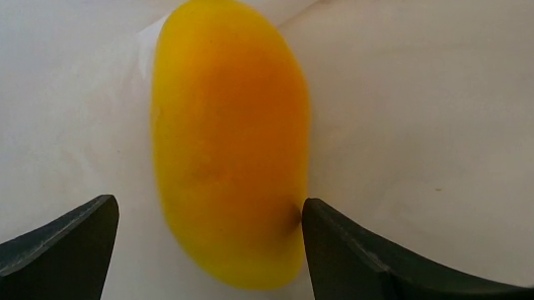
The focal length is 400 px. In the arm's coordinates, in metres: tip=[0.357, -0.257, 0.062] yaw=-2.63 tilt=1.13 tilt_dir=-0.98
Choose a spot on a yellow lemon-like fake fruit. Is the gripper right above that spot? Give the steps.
Yellow lemon-like fake fruit: at (228, 164)
Spot straight below the gripper: (211, 207)
Offset right in the picture ≈ 0.007 m
Offset up in the picture ≈ 0.017 m
Picture right, in the arm's axes = (cos(yaw), sin(yaw)) = (cos(-2.63), sin(-2.63)) = (-0.872, -0.490)
Picture up, in the arm's axes = (-sin(yaw), cos(yaw)) = (0.490, -0.872)
Move = offset right * picture right + offset up * picture up = 0.007 * (-0.872, -0.490) + 0.017 * (0.490, -0.872) = (0.002, -0.018) m
Goal = tip + move = (0.357, -0.257) + (0.002, -0.018) = (0.359, -0.275) m
Distance to move = sqrt(0.002^2 + (-0.018)^2) = 0.018 m
Lined up (within 0.02 m)? 0.018 < 0.02, so yes
